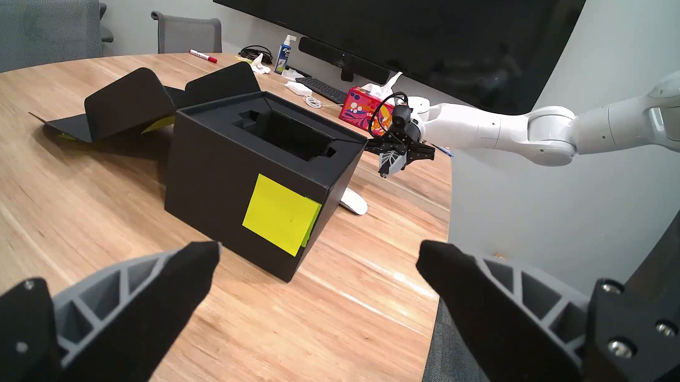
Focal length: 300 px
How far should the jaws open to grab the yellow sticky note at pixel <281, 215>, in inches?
3.2
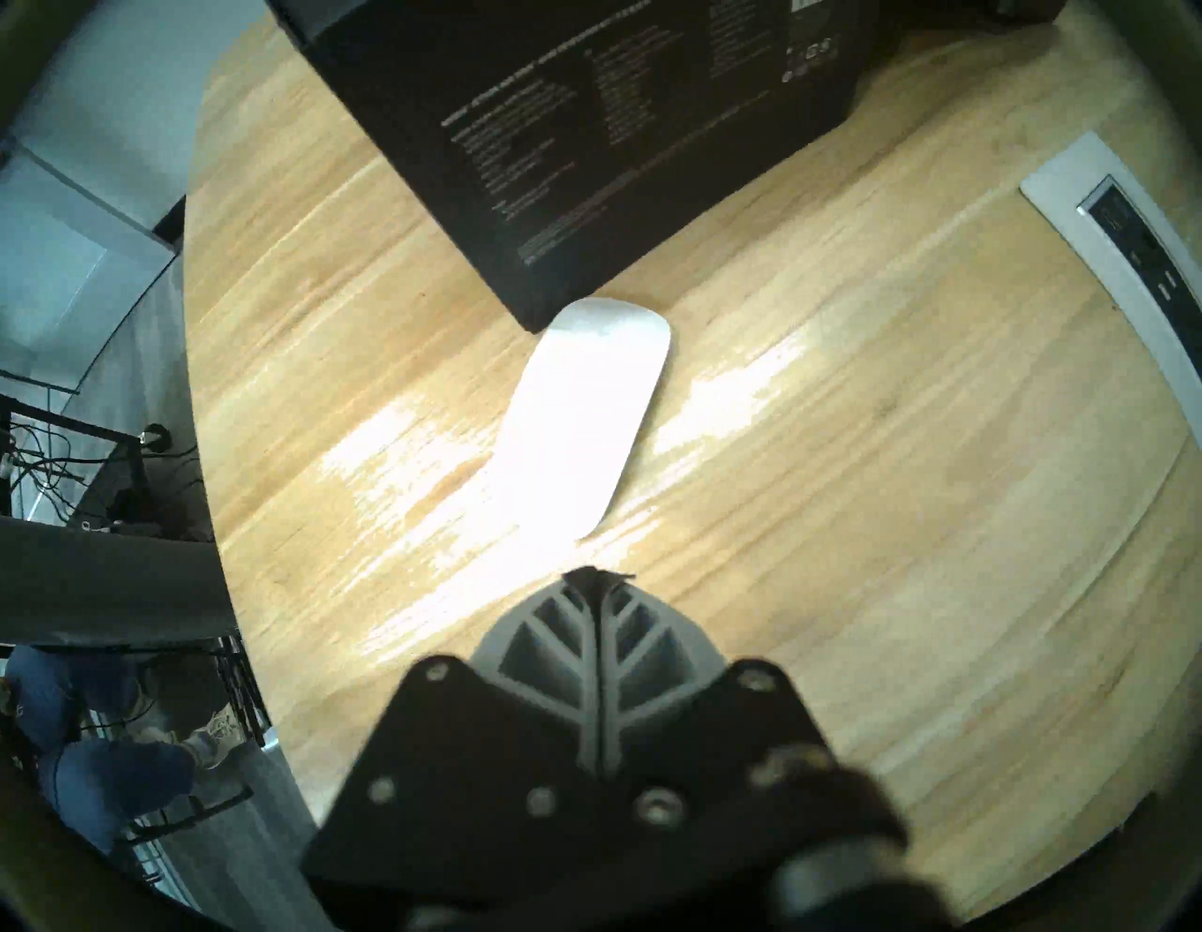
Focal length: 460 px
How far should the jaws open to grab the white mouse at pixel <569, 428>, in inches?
2.3
